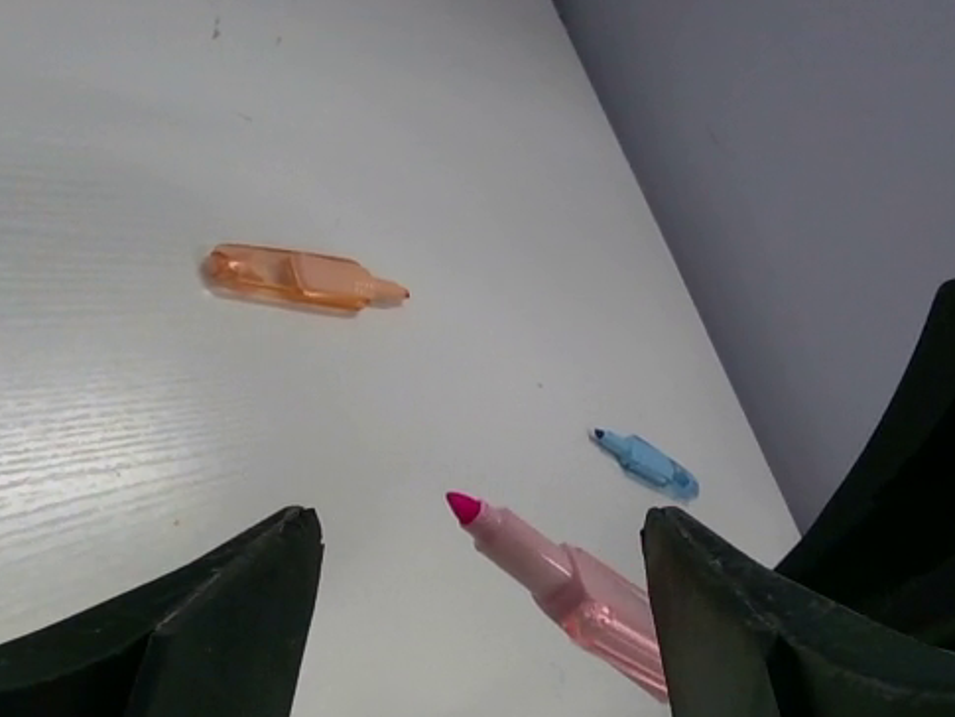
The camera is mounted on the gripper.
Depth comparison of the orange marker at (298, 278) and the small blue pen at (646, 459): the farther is the small blue pen.
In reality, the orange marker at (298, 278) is 29 millimetres wide.
